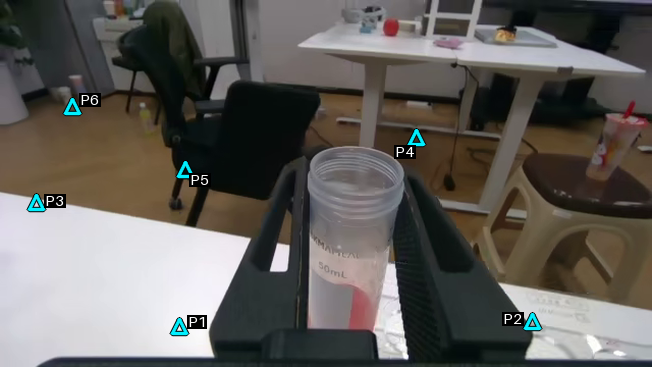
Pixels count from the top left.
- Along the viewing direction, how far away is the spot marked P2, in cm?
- 26.6 cm
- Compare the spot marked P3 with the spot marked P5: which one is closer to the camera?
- the spot marked P3
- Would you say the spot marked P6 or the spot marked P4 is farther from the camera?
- the spot marked P6
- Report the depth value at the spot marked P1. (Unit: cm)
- 26.5 cm
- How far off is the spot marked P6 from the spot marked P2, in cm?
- 336.1 cm
